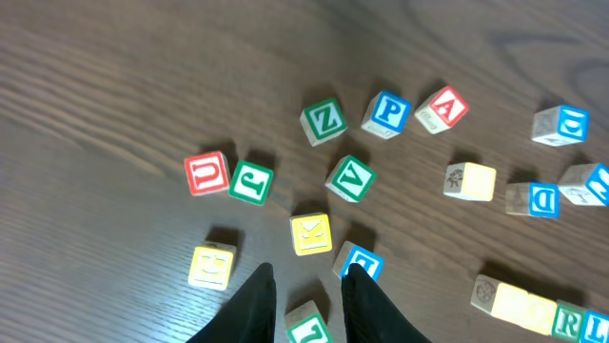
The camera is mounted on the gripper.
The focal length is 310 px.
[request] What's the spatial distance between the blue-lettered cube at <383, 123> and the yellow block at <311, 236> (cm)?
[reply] 11.5
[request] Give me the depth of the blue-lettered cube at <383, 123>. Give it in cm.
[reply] 26.9
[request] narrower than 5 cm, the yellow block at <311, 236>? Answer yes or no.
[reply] yes
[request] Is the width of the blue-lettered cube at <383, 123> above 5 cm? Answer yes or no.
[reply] no
